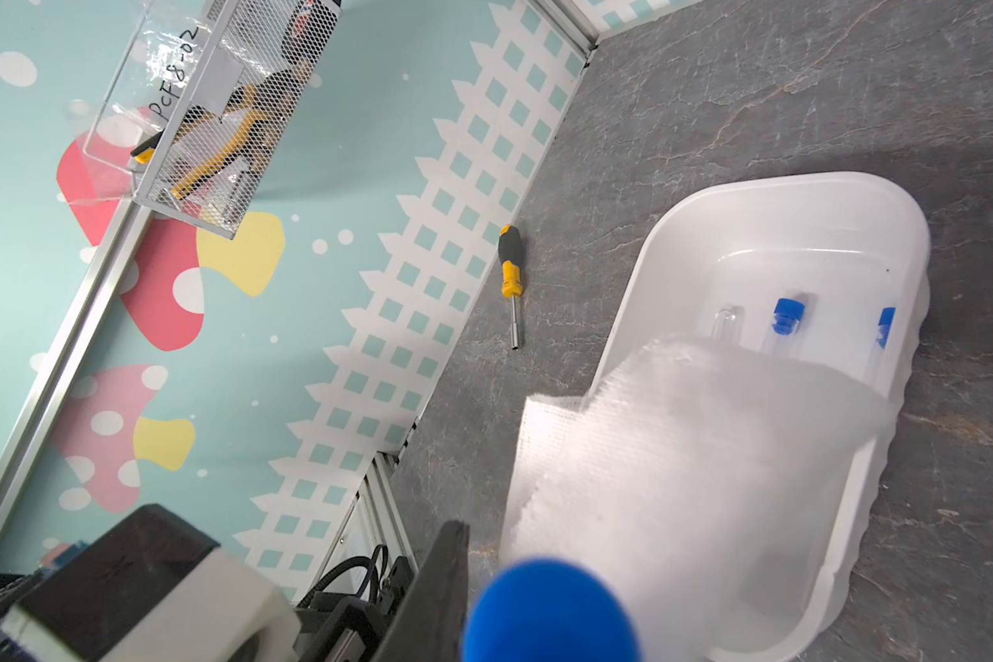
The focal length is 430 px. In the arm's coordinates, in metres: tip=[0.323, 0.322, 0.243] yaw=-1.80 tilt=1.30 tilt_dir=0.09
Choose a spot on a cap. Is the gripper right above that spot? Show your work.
Cap: pixel (552, 630)
Going straight down, the gripper lands at: (814, 621)
Offset right in the picture ≈ 0.023 m (measured parallel to the ground, though from here the point appears left of the landing spot)
Offset up in the picture ≈ -0.014 m
Picture right, in the arm's axes = (cos(yaw), sin(yaw)) = (cos(-1.80), sin(-1.80)) = (-0.227, -0.974)
Picture up, in the arm's axes = (-sin(yaw), cos(yaw)) = (0.974, -0.227)
Move = offset right × picture right + offset up × picture up = 0.023 × (-0.227, -0.974) + (-0.014) × (0.974, -0.227) = (-0.019, -0.019) m
New position = tip + move = (0.323, 0.322) + (-0.019, -0.019) = (0.304, 0.303) m
Length of the move = √((-0.019)² + (-0.019)²) = 0.027 m
Lined up (within 0.02 m)? 0.027 ≥ 0.02, so no
